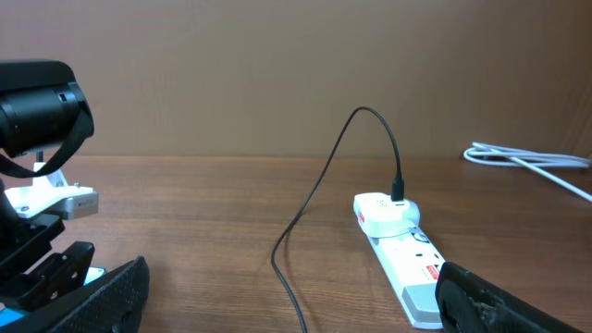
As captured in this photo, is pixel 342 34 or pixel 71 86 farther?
pixel 342 34

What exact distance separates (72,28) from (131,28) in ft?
0.382

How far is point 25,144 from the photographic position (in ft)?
0.697

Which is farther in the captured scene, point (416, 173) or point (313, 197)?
point (416, 173)

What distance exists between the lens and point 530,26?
522 millimetres

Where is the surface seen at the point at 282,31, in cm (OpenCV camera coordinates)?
(-1.9, -24.5, 54.9)

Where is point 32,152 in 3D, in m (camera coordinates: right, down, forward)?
(-0.195, -0.010, 0.223)

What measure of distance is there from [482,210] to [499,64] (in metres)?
0.289

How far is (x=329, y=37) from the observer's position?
54.8 cm

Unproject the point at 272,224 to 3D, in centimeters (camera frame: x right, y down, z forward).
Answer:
(-3.0, 8.5, 43.3)

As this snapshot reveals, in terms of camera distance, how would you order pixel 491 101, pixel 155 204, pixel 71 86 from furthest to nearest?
pixel 491 101, pixel 155 204, pixel 71 86

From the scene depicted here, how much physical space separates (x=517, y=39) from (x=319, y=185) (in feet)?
1.445

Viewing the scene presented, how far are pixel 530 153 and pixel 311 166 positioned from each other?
0.438m

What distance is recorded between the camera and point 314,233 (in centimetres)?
41.2

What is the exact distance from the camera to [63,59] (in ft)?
1.943

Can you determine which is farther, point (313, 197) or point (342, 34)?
point (342, 34)

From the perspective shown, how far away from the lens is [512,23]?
1.710 feet

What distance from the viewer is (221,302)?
31.1 centimetres

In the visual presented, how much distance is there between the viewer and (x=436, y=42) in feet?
1.777

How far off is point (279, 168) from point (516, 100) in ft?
1.576

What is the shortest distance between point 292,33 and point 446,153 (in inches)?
15.76

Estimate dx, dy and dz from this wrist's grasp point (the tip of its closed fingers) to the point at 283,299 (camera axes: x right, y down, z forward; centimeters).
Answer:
(-1.0, 10.5, 21.9)

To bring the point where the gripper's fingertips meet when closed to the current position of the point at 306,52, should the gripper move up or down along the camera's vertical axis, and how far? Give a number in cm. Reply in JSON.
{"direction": "up", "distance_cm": 24.7}

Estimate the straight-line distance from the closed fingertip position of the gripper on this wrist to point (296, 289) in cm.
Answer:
25.1

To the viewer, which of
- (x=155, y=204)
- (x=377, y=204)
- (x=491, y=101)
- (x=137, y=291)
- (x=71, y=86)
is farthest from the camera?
(x=491, y=101)

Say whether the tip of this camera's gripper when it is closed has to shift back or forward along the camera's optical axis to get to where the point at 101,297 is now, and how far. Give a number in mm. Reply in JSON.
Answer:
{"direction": "back", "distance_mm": 23}

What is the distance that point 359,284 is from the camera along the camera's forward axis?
0.329 metres
